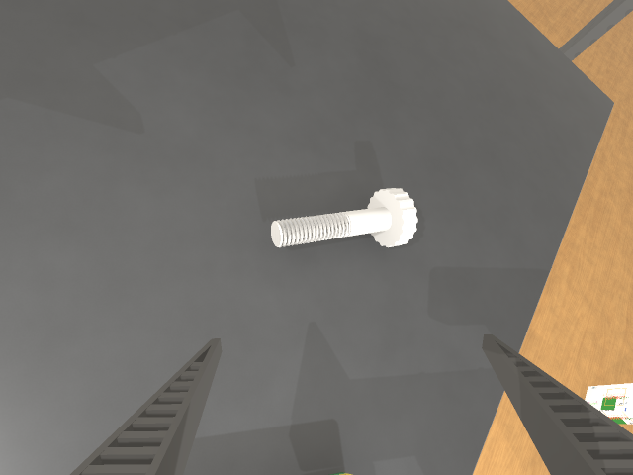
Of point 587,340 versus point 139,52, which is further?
point 587,340

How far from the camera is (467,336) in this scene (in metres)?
0.34

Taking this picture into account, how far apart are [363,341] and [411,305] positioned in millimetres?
58

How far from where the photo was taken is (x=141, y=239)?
26.5 cm

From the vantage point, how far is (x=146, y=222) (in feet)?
0.89

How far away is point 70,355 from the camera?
0.22m

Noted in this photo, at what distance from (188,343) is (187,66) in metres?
0.23

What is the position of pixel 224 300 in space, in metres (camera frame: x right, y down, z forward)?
(-0.063, 0.043, 0.270)

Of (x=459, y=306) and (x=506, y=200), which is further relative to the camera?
(x=506, y=200)

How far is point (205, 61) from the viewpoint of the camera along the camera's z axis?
0.35 metres

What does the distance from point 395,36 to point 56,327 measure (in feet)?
1.49

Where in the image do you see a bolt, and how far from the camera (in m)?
[382, 219], 0.309 m

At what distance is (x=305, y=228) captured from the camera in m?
0.28

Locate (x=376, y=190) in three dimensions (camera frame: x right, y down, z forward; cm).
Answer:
(5.5, -4.3, 36.4)

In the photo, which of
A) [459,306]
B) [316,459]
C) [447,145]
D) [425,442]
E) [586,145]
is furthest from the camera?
[586,145]

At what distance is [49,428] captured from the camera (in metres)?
0.21

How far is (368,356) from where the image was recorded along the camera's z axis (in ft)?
0.97

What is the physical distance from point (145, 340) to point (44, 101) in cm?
18.4
